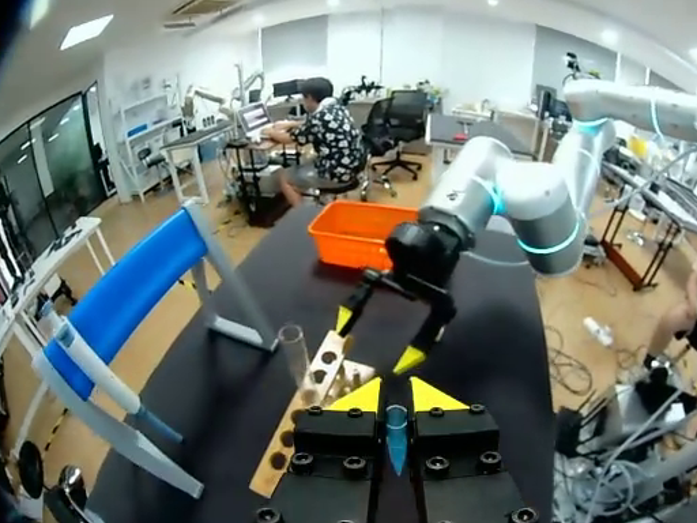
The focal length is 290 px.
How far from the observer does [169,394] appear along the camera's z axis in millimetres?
402

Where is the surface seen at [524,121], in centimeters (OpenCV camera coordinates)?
(281.2, -239.2, 374.4)

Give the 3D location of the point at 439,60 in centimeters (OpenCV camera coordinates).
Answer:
(135.5, -340.7, 382.6)

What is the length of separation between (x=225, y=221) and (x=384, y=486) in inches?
103.74

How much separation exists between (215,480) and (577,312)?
6.348ft

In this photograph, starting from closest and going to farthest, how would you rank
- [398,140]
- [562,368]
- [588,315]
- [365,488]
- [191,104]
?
[365,488]
[562,368]
[588,315]
[191,104]
[398,140]

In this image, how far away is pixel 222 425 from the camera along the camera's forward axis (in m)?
0.363

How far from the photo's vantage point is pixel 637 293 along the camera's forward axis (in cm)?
138.6

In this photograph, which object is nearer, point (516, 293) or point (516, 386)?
point (516, 386)

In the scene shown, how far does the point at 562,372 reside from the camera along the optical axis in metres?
1.071

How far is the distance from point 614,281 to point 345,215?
2207mm

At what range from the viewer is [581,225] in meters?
0.327

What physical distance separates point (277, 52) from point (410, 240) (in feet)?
20.690

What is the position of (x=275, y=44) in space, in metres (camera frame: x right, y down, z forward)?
(-1.687, -4.395, 4.552)

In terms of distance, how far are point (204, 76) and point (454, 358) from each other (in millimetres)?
5752

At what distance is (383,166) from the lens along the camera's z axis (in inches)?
127.68

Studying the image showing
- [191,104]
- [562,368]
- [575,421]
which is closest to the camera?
[575,421]

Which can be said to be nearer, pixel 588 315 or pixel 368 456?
pixel 368 456

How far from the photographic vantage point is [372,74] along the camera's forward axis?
14.331 feet

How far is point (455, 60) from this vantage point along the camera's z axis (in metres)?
3.731

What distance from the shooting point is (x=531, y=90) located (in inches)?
138.71

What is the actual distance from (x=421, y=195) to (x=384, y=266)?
2.242 meters

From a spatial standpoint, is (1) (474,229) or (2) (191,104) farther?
(2) (191,104)
